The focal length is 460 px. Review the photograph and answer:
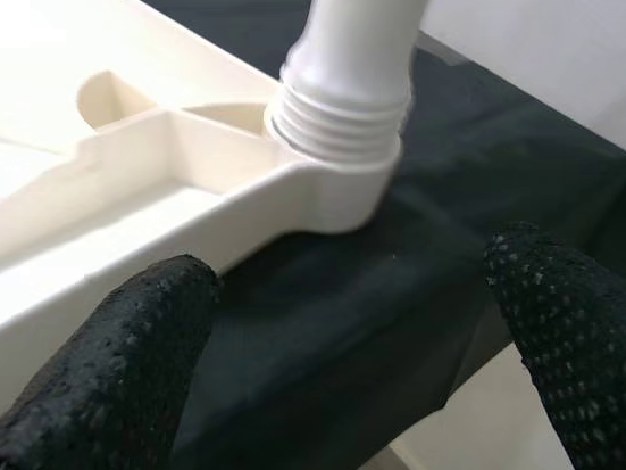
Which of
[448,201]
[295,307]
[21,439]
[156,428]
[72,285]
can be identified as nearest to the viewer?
[21,439]

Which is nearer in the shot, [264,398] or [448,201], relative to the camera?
[264,398]

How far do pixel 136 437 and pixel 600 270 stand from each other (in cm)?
7.9

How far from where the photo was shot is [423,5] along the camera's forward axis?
0.16 m

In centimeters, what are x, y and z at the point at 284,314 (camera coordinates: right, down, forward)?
(-1.0, 2.7, 16.0)

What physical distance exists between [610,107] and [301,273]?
362 mm

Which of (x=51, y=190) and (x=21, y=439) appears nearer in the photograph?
(x=21, y=439)

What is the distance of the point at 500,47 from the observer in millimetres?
436

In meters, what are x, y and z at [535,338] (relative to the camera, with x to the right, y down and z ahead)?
(0.039, 0.018, 0.080)

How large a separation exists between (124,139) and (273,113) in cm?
5.3

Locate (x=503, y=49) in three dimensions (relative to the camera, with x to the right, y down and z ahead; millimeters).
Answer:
(184, -178, 435)

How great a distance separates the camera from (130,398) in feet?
0.20

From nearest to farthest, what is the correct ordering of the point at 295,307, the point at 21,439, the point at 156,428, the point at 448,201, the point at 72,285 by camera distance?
the point at 21,439, the point at 156,428, the point at 72,285, the point at 295,307, the point at 448,201

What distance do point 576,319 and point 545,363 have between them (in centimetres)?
1.0

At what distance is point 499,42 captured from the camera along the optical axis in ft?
1.43

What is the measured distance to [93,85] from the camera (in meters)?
0.16

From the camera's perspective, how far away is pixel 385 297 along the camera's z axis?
0.18m

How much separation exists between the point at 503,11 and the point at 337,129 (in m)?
0.35

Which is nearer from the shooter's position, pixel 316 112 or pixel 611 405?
pixel 611 405

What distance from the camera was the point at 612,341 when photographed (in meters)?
0.06

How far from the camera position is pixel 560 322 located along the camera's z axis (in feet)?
0.24

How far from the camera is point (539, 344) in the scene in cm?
7.8

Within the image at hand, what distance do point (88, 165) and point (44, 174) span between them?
1.3 cm
